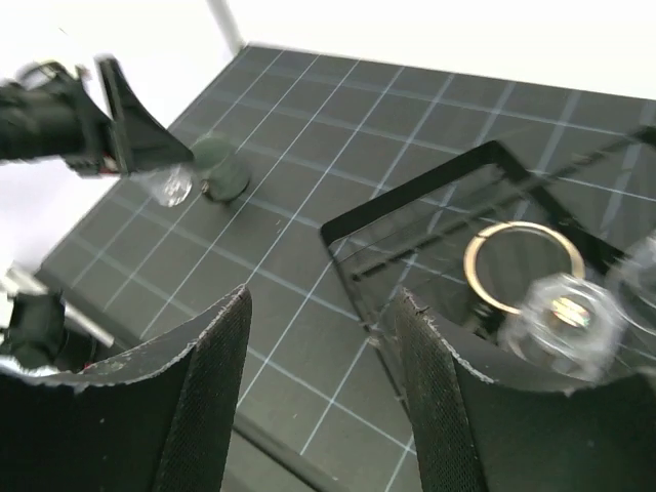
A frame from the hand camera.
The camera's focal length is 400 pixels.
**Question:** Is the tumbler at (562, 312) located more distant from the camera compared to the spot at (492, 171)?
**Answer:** no

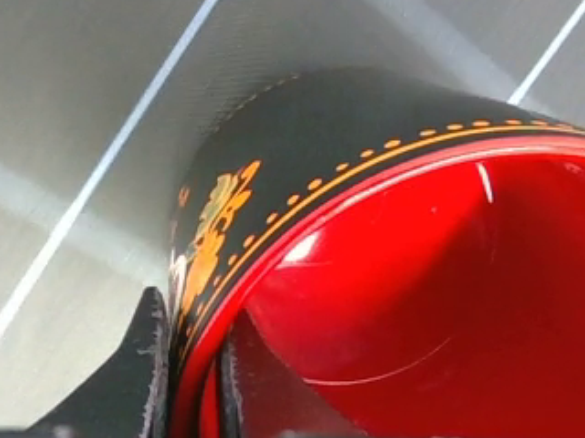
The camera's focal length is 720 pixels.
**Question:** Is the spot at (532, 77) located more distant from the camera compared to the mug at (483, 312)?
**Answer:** yes

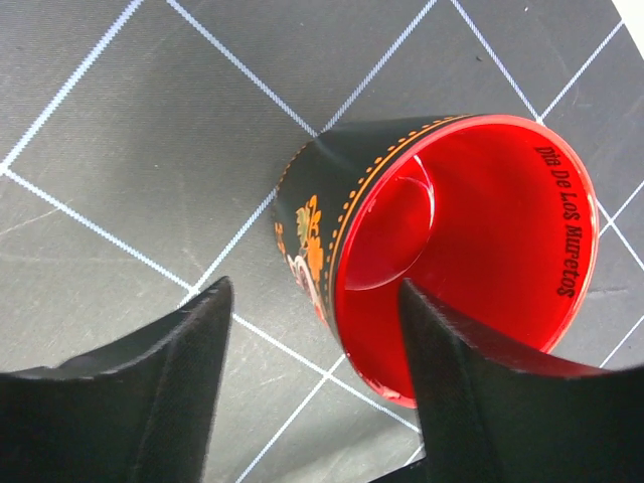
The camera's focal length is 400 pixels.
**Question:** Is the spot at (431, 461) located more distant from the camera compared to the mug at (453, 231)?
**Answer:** no

